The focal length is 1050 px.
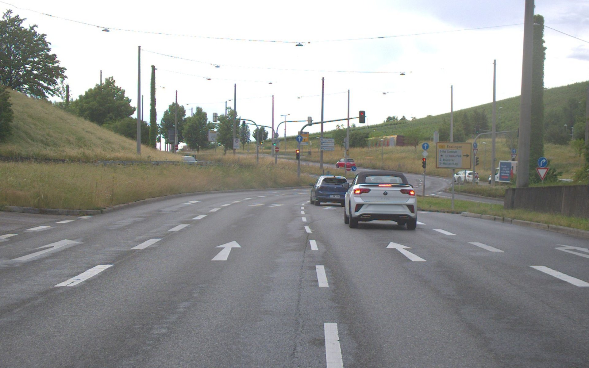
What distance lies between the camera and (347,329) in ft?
31.5

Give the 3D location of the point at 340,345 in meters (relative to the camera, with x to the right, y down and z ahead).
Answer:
(0.40, 1.37, 8.77)

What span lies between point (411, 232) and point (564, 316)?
14320 millimetres

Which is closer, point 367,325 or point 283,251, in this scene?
point 367,325

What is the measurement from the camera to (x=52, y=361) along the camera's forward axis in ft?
26.5

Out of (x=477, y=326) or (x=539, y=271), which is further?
(x=539, y=271)

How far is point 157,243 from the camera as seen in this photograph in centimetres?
2021

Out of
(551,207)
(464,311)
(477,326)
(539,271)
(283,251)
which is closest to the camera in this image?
(477,326)

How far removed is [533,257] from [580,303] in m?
6.23

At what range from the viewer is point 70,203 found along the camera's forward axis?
32.5m

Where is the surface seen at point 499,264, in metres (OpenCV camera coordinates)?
(3.20, 1.29, 16.27)

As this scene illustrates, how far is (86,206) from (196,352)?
81.8ft

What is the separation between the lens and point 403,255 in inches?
694

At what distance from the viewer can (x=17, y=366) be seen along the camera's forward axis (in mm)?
7785

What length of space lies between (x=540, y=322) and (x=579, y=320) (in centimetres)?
43

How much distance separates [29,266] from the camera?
616 inches

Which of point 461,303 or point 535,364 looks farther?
point 461,303

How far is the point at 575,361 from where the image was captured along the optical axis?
800 centimetres

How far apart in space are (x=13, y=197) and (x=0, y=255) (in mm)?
15071

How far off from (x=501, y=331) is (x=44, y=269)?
791 cm

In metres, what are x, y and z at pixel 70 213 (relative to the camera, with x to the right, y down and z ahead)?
(-6.40, 0.96, 30.35)

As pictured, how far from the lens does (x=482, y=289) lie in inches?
501

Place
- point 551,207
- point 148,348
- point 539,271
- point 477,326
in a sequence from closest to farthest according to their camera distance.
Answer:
point 148,348, point 477,326, point 539,271, point 551,207
